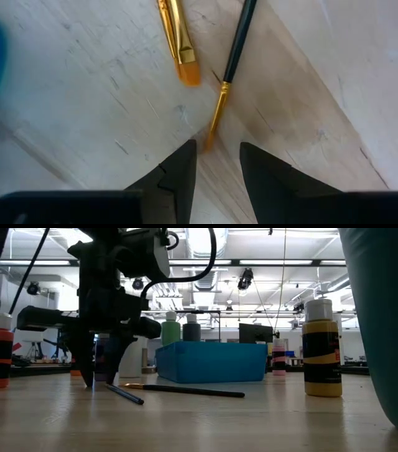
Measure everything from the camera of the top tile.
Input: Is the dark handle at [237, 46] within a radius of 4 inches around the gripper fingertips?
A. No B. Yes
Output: B.
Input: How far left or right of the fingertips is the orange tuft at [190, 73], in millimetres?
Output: Left 15 millimetres.
